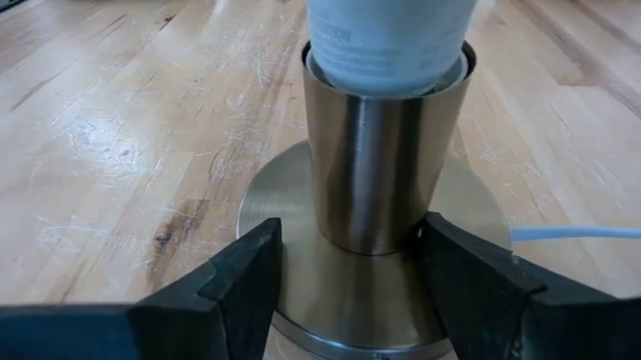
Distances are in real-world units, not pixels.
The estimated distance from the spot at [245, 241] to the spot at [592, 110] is 0.210 m.
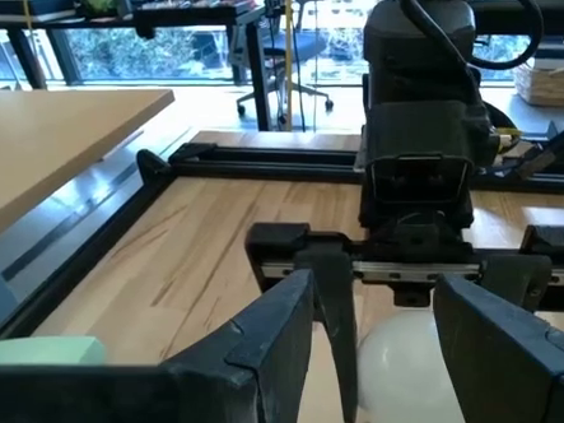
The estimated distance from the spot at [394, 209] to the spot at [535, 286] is 0.080 m.
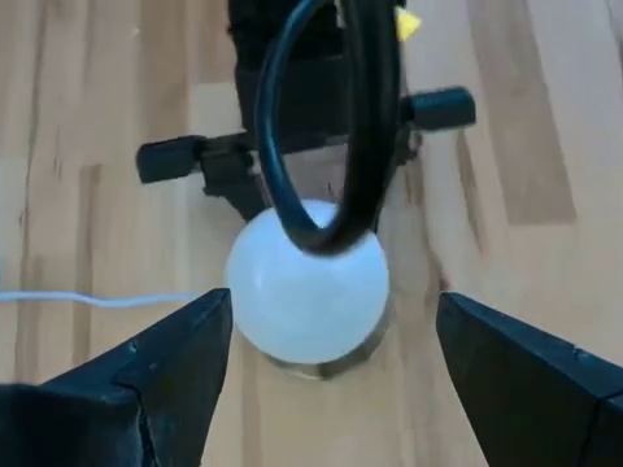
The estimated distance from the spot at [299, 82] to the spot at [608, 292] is 0.246 m.
